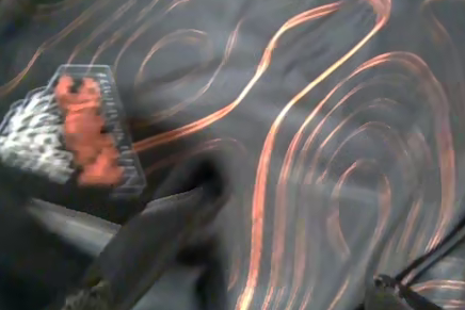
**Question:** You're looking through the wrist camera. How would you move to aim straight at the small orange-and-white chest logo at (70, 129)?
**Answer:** 8.0 centimeters left, then 1.8 centimeters up

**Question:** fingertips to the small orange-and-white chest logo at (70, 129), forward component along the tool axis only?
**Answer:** 8.7 centimeters

